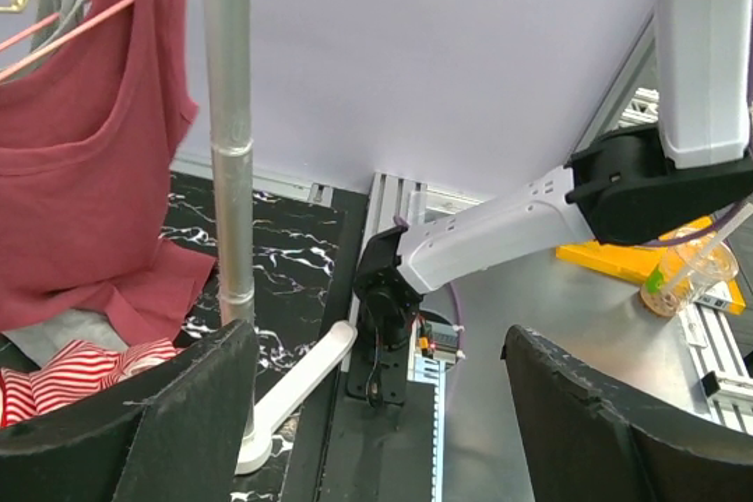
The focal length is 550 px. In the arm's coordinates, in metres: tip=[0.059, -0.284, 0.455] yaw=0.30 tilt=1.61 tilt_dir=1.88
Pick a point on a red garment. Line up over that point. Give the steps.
Red garment: at (57, 157)
Going straight down, the gripper lands: below the image
Gap right in the image ~ -0.219 m
Gap up in the image ~ 0.250 m
Image right, in the arm's axes = (cos(yaw), sin(yaw)) = (cos(0.30), sin(0.30)) = (0.955, 0.296)
Image up, in the arm's axes = (-sin(yaw), cos(yaw)) = (-0.296, 0.955)
Move = gap right * image right + gap up * image up = -0.219 * (0.955, 0.296) + 0.250 * (-0.296, 0.955) = (-0.283, 0.174) m
Goal = tip + move = (0.059, -0.284) + (-0.283, 0.174) = (-0.224, -0.110) m
Length of the move = sqrt((-0.283)**2 + 0.174**2) = 0.332 m
Already lined up (within 0.02 m)? 0.332 >= 0.02, so no
